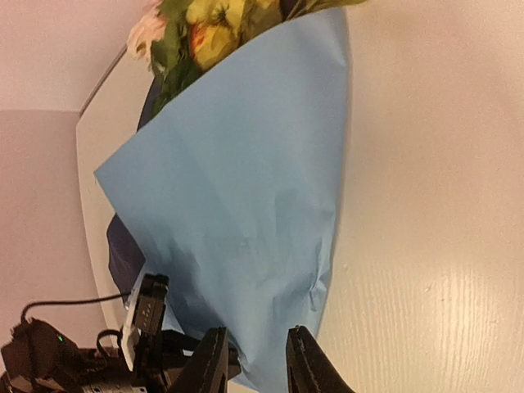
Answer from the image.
How much reach is still needed along the approach axis to get level with the bright blue paper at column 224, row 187?

Close to 0.153m.

Check whether the end effector's approach axis comes within 0.02m of the bright blue paper. (Y/N)

N.

